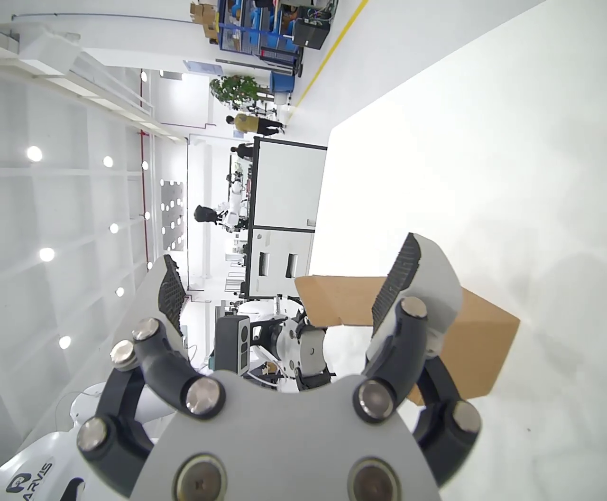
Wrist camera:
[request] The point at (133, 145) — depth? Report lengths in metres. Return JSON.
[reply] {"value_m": 5.85}
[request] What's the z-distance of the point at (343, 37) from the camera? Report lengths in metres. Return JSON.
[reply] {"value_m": 2.43}
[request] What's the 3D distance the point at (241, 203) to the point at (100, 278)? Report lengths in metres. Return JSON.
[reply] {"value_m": 5.00}
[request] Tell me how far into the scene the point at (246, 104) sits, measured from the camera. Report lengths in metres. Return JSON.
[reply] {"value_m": 5.28}
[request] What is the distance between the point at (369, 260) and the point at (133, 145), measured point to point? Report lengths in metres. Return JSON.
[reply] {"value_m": 7.46}
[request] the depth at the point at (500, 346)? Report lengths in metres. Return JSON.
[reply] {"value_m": 0.17}
